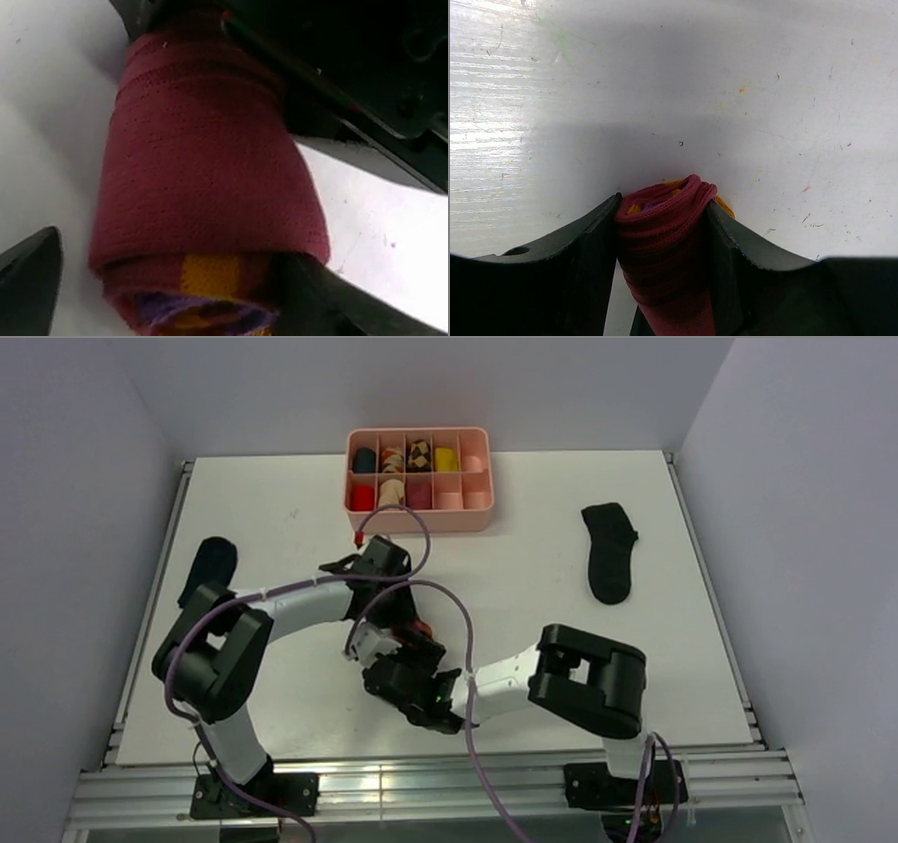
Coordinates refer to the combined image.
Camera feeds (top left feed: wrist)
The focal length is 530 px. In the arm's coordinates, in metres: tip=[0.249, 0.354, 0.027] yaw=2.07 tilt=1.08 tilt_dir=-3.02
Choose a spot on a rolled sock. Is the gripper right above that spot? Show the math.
Rolled sock: pixel (201, 163)
Spot straight below the gripper: (159, 239)
Gap right in the image ≈ -0.004 m
Gap up in the image ≈ 0.019 m
Image right, in the arm's axes = (cos(yaw), sin(yaw)) = (cos(2.07), sin(2.07)) = (-0.479, 0.878)
Image up, in the arm's axes = (-sin(yaw), cos(yaw)) = (-0.878, -0.479)
Move = gap right * image right + gap up * image up = -0.004 * (-0.479, 0.878) + 0.019 * (-0.878, -0.479) = (-0.015, -0.013) m
Goal = tip + move = (0.249, 0.354) + (-0.015, -0.013) = (0.234, 0.341) m
Distance to move = sqrt((-0.015)^2 + (-0.013)^2) = 0.01985 m
Lined up (within 0.02 m)? 0.01985 < 0.02, so yes
